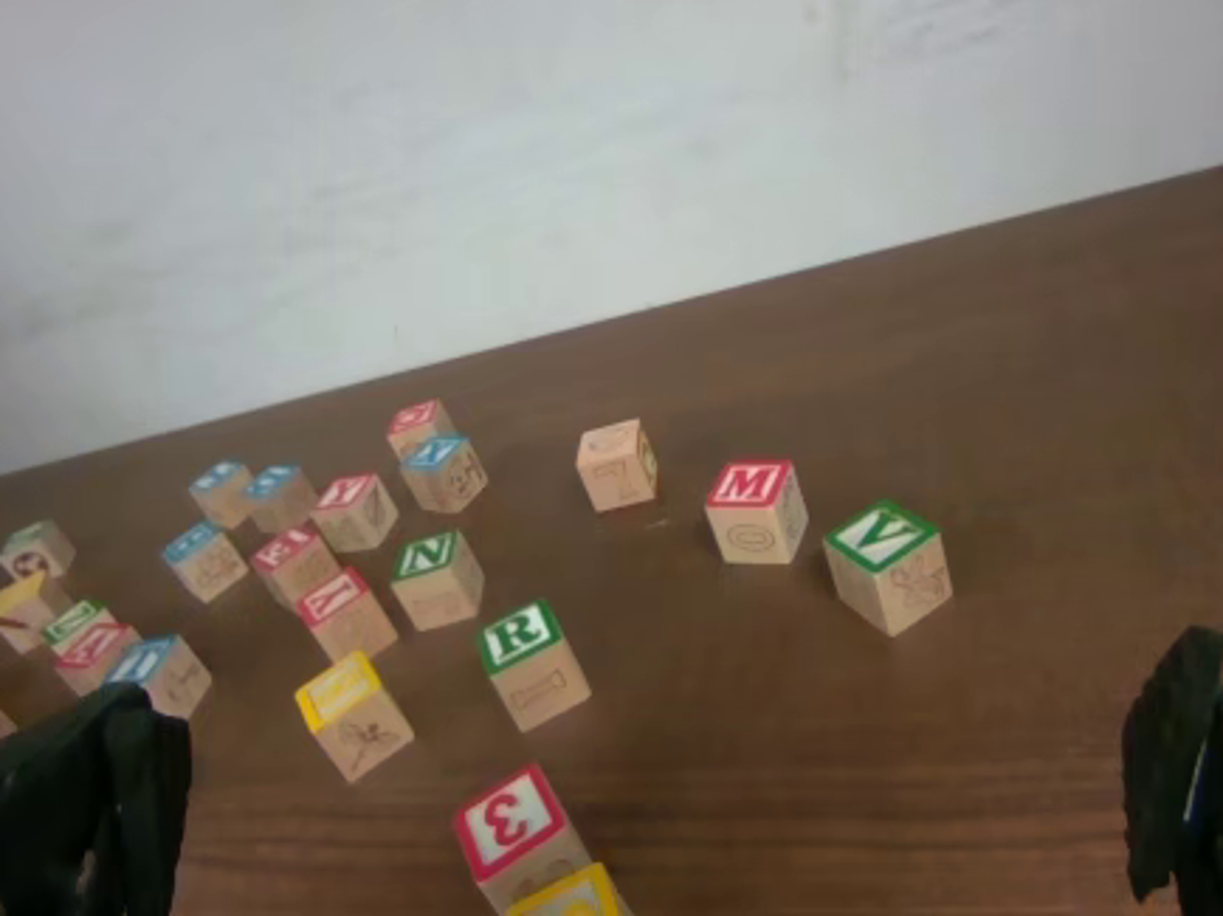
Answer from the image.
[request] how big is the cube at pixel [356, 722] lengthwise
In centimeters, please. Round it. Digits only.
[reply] 4
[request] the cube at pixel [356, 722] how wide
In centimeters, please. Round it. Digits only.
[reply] 3
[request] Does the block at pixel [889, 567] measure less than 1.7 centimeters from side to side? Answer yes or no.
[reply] No
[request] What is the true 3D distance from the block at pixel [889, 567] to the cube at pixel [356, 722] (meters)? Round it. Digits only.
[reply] 0.21
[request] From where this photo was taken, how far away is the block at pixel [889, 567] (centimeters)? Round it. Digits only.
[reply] 31
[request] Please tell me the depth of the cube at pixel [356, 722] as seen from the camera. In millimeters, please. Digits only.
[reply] 349
